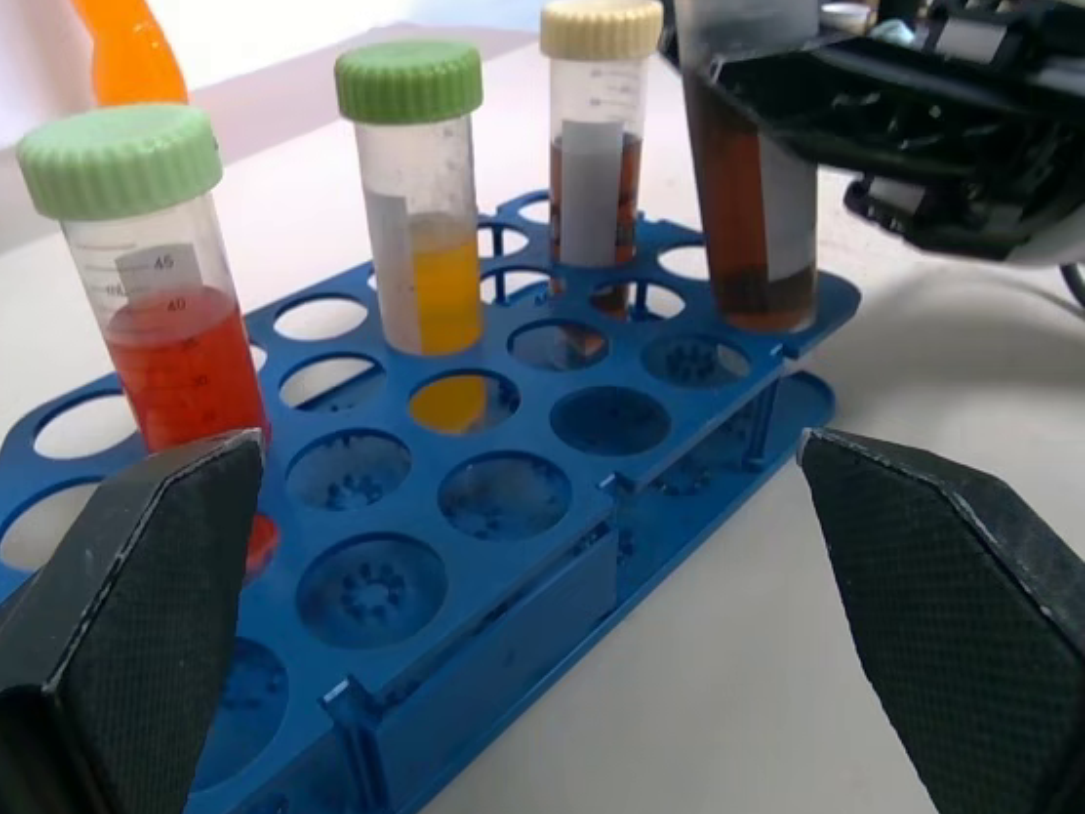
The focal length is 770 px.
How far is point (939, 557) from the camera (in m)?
0.073
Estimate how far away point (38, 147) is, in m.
0.137
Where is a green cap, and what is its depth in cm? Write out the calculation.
Location: (112, 162)
Edges: (29, 185), (214, 138)
Size in the image = √((214 - 29)² + (185 - 138)²) = 191 px
True size ≈ 3.5 cm
Distance = focal length · true size / size in the image = 770 · 3.5 / 191 = 14.1 cm
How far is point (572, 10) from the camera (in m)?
0.216
